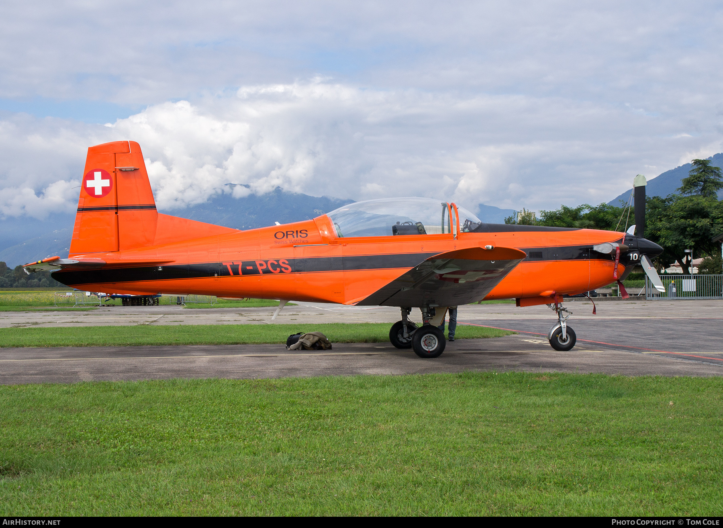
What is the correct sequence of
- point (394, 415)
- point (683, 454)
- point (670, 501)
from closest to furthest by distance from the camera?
point (670, 501) → point (683, 454) → point (394, 415)

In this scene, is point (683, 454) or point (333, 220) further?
point (333, 220)

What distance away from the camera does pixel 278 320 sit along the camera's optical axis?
2128 cm

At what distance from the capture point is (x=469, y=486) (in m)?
3.49

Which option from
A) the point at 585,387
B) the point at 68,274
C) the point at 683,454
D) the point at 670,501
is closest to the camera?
the point at 670,501

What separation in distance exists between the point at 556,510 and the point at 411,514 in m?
0.92

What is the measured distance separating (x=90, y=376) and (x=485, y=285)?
700 cm

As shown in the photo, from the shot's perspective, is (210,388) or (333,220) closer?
(210,388)

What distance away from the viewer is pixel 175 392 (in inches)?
253

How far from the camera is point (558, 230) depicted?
429 inches

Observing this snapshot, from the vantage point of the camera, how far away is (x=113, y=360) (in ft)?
32.0

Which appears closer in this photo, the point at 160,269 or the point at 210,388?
the point at 210,388

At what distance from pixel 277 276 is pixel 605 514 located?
7.72 metres

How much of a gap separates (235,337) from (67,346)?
3987 millimetres

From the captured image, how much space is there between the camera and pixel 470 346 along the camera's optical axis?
1168cm

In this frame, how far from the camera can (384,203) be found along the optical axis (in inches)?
403

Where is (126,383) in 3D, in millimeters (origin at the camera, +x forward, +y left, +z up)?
(6984, 3281, -1676)

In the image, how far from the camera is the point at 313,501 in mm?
3246

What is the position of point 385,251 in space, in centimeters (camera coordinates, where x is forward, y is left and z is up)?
(995, -48, 25)

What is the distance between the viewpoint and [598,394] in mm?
6172

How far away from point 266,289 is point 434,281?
3.40 metres

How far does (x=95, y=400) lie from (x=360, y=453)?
3.67m

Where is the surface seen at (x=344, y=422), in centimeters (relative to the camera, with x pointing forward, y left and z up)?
(502, 17, -159)
